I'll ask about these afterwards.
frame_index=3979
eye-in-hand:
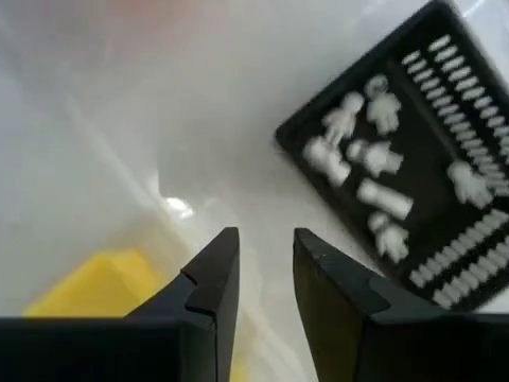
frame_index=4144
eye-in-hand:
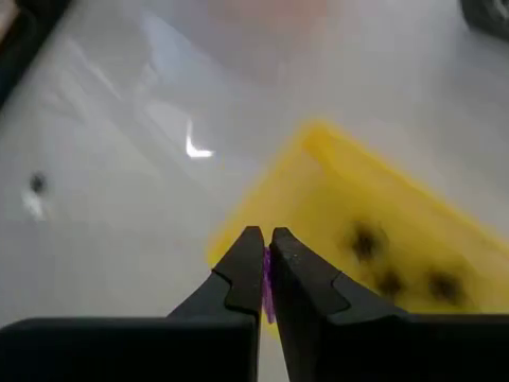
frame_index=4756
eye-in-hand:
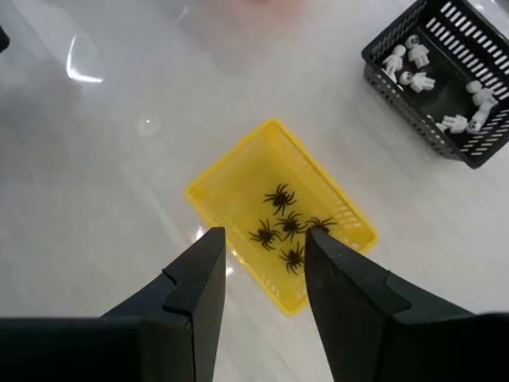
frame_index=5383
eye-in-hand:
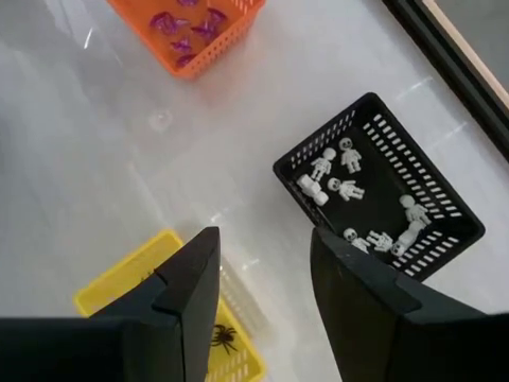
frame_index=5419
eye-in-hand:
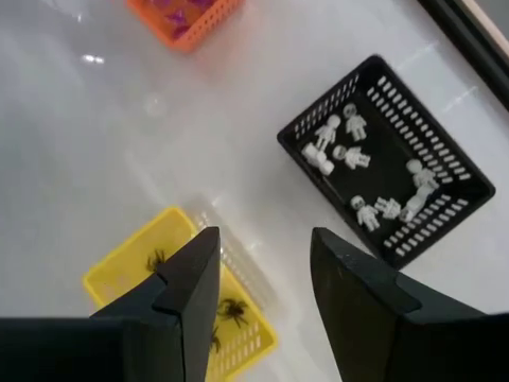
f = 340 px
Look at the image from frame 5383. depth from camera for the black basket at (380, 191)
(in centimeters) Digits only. 35.0
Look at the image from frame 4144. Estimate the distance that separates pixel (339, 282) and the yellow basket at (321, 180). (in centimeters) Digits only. 18.4
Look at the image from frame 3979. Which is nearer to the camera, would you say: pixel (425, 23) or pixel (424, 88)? pixel (425, 23)
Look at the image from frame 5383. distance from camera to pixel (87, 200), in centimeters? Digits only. 36.7
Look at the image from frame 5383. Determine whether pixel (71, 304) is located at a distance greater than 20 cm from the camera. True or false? true
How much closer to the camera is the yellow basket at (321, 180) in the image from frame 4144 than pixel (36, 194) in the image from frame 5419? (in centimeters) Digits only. 11.2
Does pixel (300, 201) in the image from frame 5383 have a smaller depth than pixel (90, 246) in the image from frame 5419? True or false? true
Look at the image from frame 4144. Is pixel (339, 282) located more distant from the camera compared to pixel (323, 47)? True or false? false
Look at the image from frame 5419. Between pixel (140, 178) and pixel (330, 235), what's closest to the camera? pixel (330, 235)
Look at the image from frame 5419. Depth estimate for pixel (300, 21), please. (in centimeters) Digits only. 35.4
